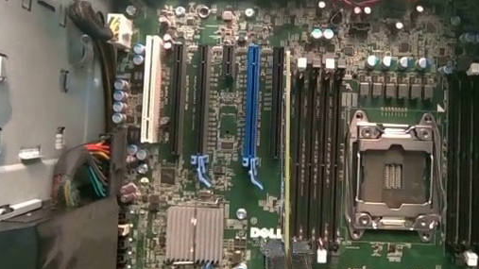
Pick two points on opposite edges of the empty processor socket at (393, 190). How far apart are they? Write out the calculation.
Physical size ≈ 8.4 cm
Opposite edges: (392, 229), (395, 124)
Size in the image = √((395 - 392)² + (229 - 124)²) = 105 px
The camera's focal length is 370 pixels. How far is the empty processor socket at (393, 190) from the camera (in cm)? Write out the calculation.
Distance from the camera = focal length · physical size / size in the image = 370 · 8.4 / 105 = 29.6 cm
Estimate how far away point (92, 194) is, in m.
0.28
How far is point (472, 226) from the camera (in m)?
0.29
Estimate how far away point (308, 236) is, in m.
0.30
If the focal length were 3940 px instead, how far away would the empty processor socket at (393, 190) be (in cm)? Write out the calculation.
Distance from the camera = focal length · physical size / size in the image = 3940 · 8.4 / 105 = 315.2 cm
